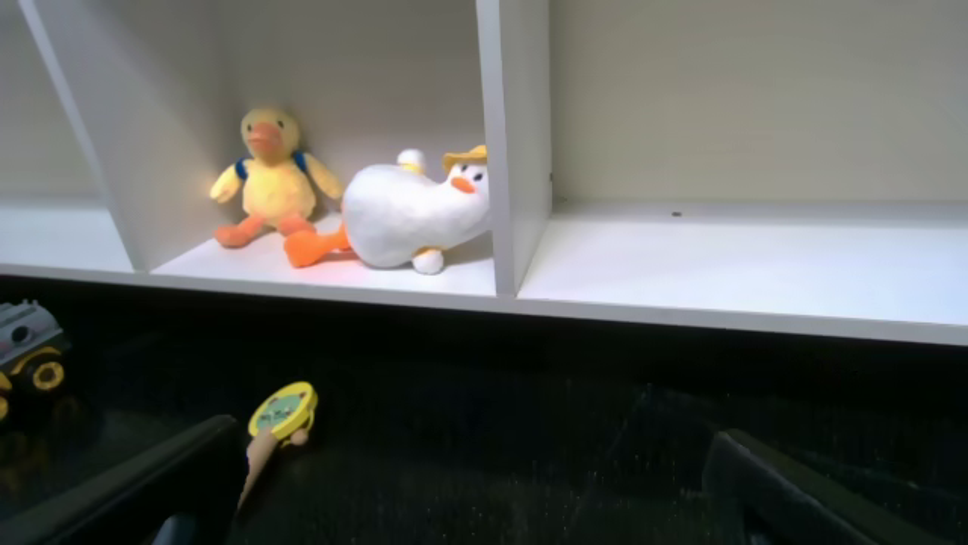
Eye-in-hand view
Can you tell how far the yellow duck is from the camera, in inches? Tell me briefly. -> 17.9 in.
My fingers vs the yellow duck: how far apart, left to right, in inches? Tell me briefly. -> Probably 7.7 in left.
